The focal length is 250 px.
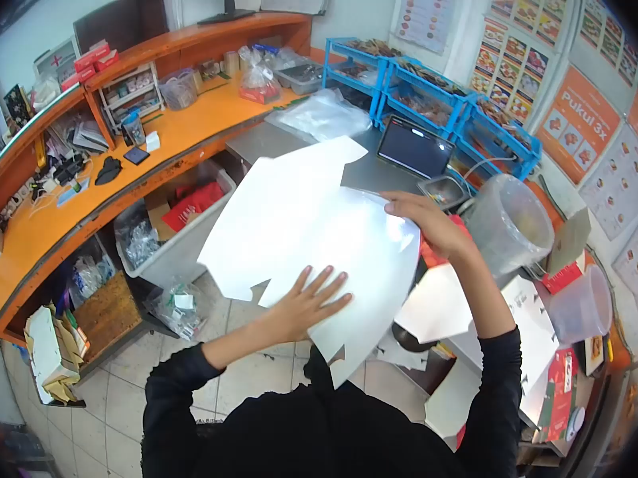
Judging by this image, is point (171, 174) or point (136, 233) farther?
point (136, 233)

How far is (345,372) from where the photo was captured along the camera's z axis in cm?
28.3

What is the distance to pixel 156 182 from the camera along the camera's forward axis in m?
0.762

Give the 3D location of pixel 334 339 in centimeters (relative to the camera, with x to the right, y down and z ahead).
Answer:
(2.4, 14.6, 33.8)

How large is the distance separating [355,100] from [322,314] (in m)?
0.947

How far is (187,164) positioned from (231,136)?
0.209m

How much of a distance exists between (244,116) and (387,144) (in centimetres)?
58.4

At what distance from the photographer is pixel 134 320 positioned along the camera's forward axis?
789 mm

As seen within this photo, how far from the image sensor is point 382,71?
708mm

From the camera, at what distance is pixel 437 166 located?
0.759 meters

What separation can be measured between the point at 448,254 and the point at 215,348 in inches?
13.07

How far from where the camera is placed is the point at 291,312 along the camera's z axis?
0.343 m

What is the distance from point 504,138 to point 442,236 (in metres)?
0.637

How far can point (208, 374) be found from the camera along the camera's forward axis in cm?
30.3

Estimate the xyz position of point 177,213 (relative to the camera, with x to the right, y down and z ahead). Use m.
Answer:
(-0.683, -0.127, 1.044)

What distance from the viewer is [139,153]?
0.773 m

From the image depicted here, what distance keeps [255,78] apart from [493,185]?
983 mm

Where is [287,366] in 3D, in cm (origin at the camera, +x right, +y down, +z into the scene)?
(-16.1, 67.9, 116.9)

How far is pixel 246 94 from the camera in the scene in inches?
37.30
